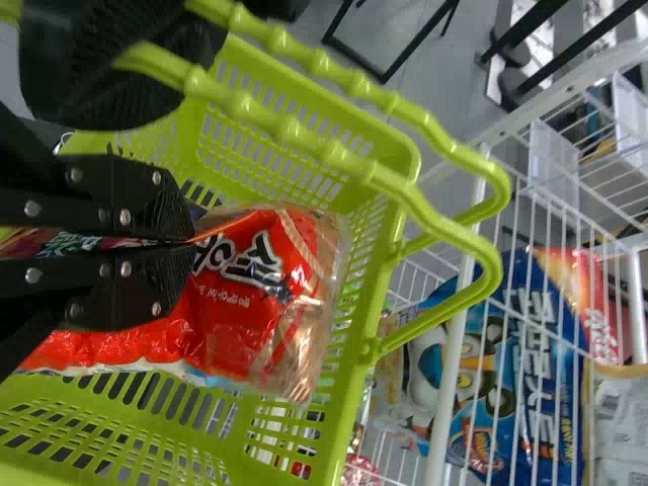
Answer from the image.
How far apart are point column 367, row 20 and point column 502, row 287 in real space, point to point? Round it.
approx. 1.9 metres

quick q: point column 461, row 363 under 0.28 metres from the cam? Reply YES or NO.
NO

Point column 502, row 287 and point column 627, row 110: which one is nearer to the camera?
point column 502, row 287

